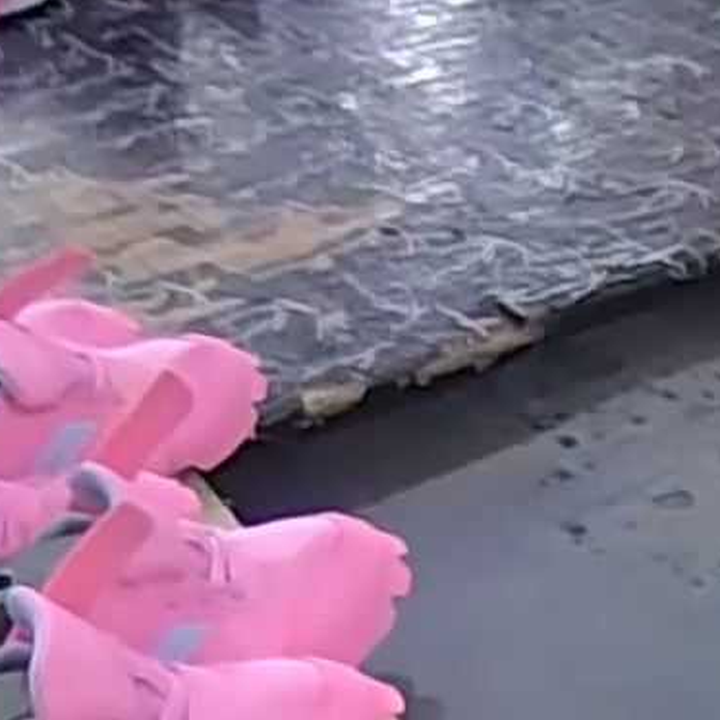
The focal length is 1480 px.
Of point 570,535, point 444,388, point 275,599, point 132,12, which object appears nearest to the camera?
point 275,599

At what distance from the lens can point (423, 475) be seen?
0.902m

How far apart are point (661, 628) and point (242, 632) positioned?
0.234 metres

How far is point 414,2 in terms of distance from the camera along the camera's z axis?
1.448 meters

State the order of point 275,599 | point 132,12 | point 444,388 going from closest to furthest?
point 275,599, point 444,388, point 132,12

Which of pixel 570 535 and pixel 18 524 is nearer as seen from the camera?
pixel 18 524

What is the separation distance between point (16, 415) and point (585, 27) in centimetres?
76.7

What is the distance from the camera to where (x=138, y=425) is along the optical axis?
2.181 ft

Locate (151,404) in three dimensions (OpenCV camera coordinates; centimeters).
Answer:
(-8.9, 1.9, 65.8)

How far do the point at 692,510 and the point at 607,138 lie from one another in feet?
1.310

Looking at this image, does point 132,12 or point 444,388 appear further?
point 132,12

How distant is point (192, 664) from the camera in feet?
2.147

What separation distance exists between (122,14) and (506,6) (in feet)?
1.266

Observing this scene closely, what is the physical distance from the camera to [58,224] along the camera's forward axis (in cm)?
110.6

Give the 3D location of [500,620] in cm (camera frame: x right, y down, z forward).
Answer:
(7.5, 13.9, 78.5)

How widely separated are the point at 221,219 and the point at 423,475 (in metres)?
0.291

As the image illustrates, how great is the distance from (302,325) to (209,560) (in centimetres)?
29.6

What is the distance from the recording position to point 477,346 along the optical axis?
928 mm

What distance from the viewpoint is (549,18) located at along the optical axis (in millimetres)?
1371

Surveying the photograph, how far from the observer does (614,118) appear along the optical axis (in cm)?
118.4

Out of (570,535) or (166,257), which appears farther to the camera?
(166,257)

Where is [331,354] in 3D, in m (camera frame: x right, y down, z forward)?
(-0.017, -0.003, 0.927)

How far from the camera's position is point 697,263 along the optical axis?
1.000 meters
